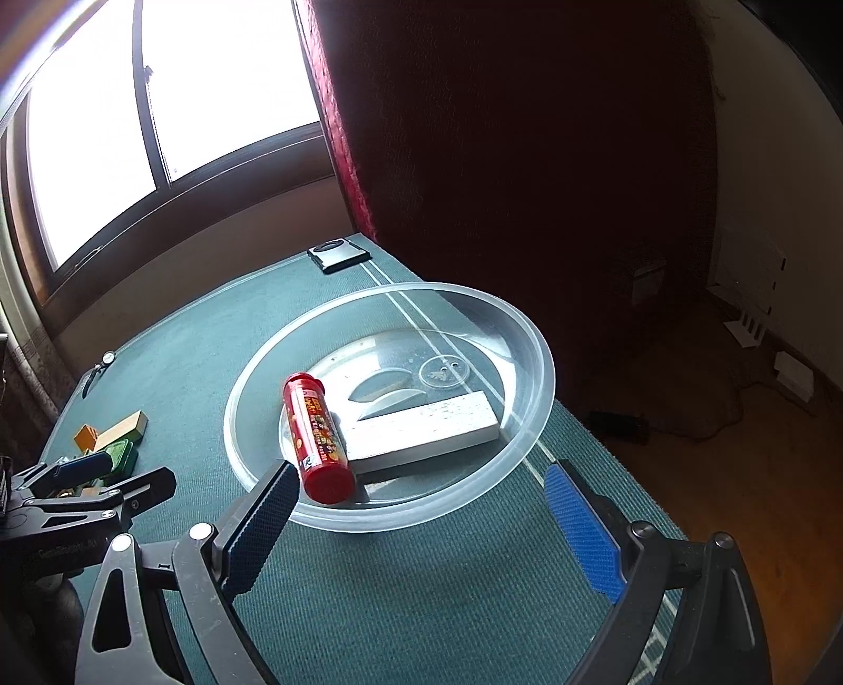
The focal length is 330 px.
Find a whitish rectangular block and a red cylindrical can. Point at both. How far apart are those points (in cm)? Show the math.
Whitish rectangular block: at (417, 433), depth ≈ 18.6 cm
Red cylindrical can: at (323, 465), depth ≈ 15.6 cm
Offset across the image ≈ 4.9 cm
Depth offset = 18.6 - 15.6 = 3.0 cm
Straight-line distance = sqrt(offset across the image^2 + depth offset^2) = sqrt(4.9^2 + 3.0^2) = 5.7 cm
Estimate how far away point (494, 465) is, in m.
0.141
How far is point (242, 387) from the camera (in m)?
0.218
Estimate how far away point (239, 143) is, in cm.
61.5
